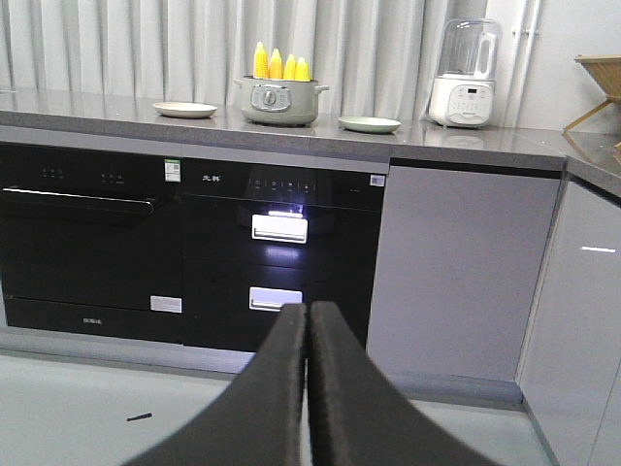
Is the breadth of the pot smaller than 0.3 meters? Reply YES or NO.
YES
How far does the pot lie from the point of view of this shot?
Somewhere near 1.41 meters.
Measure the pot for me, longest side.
Maybe 0.24 meters.
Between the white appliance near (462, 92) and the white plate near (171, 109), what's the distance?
It's about 0.97 meters.
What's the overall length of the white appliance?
Around 0.37 meters, longest side.
